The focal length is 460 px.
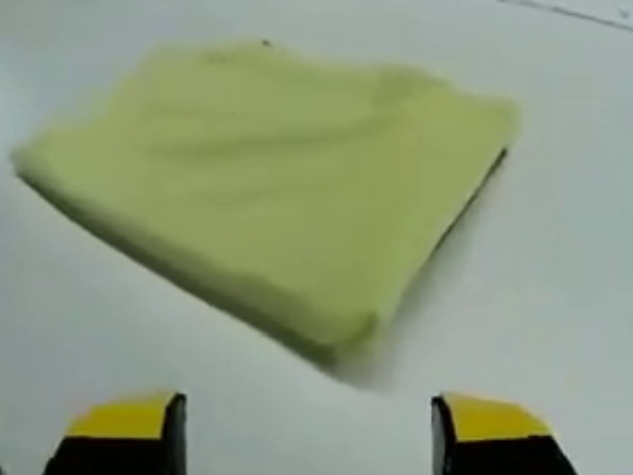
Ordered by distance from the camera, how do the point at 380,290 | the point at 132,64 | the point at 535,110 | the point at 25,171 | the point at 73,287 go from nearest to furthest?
the point at 380,290, the point at 73,287, the point at 535,110, the point at 25,171, the point at 132,64

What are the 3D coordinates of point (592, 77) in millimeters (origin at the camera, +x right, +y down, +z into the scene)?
(219, -121, 305)

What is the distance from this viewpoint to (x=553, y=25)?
366 mm

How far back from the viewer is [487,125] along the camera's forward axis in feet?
0.875

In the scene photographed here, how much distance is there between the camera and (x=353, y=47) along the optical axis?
1.272 ft

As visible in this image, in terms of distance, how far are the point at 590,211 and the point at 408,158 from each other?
11.0 cm

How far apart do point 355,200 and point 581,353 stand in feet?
0.461

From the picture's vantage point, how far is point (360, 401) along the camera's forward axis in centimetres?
18.7

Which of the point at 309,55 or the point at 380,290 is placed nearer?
the point at 380,290

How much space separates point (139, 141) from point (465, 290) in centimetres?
26.2

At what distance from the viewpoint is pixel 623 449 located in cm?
14.4

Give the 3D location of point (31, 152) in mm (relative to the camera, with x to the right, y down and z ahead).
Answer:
(-253, -71, 353)

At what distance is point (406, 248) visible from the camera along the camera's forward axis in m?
0.211

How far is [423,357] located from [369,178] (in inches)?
4.22

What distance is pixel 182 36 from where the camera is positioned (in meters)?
0.484

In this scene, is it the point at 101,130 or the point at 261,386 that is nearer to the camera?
the point at 261,386

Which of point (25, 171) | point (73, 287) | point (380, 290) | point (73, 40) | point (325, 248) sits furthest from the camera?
point (73, 40)

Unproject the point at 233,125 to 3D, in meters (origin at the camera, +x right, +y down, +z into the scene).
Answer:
(-0.060, -0.080, 0.322)

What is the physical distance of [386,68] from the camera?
1.084 ft

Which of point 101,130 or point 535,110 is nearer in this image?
point 535,110

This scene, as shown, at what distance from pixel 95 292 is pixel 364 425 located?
17.2cm

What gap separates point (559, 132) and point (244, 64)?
0.861ft

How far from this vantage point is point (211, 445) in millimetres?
183
